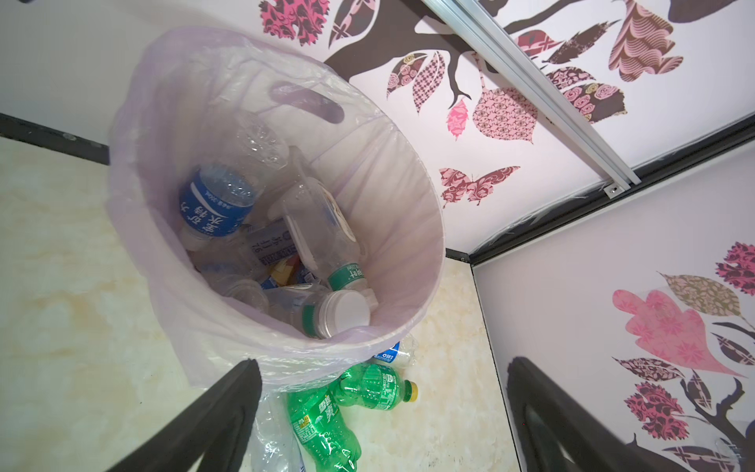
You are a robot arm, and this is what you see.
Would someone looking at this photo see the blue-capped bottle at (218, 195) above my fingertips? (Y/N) Y
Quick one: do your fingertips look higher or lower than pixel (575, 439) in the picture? higher
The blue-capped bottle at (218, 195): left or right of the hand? left
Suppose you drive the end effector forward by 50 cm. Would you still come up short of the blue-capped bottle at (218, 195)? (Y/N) N
